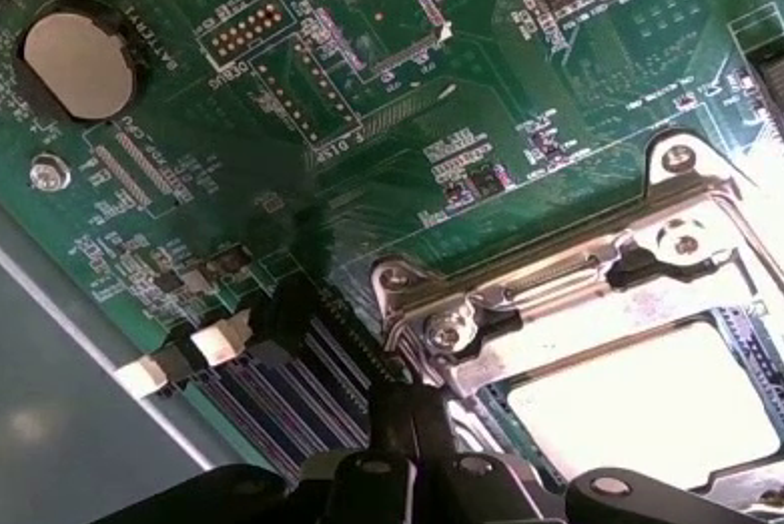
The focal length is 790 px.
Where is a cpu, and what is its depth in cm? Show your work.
Position in the image: (662, 404)
Endpoints: (545, 456), (751, 384)
Apparent size = √((751 − 545)² + (456 − 384)²) = 218 px
True size ≈ 4.2 cm
Distance from the camera = focal length × true size / apparent size = 790 × 4.2 / 218 = 15.2 cm
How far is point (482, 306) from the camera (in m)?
0.147
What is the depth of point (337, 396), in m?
0.170
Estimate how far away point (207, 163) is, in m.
0.148
